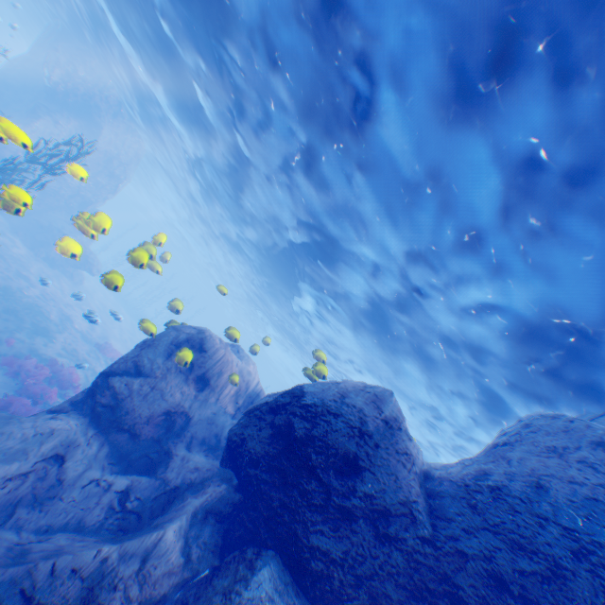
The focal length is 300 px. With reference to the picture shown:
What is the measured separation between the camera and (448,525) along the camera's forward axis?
526 centimetres

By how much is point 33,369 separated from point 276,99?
14.8 meters

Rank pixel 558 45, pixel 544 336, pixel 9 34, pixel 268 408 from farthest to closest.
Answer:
pixel 9 34 → pixel 544 336 → pixel 268 408 → pixel 558 45

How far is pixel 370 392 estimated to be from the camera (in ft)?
21.2

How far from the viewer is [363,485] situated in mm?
5484

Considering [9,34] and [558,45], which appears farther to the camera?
[9,34]

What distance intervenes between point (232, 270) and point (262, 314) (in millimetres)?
6731

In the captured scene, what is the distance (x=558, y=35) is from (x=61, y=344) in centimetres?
2204

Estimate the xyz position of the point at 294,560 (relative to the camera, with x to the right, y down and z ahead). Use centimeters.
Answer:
(-14, 440, 516)

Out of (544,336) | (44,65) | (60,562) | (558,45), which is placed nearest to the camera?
(558,45)

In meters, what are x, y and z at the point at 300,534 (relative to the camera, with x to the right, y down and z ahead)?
(-0.04, 4.02, 5.25)

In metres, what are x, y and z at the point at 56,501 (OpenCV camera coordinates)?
(-5.21, 4.21, 6.39)

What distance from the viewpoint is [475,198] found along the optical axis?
694 centimetres

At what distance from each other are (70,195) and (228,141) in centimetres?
2019

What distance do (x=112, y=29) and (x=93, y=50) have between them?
788 centimetres

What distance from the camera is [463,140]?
6.33m

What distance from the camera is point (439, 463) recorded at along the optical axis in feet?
21.9

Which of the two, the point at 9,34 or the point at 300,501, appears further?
the point at 9,34

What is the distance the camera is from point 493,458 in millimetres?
6285

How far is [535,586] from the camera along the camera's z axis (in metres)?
4.53

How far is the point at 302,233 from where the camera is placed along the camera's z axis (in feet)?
48.7

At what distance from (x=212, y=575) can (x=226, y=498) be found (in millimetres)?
1234

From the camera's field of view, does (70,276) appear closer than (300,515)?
No
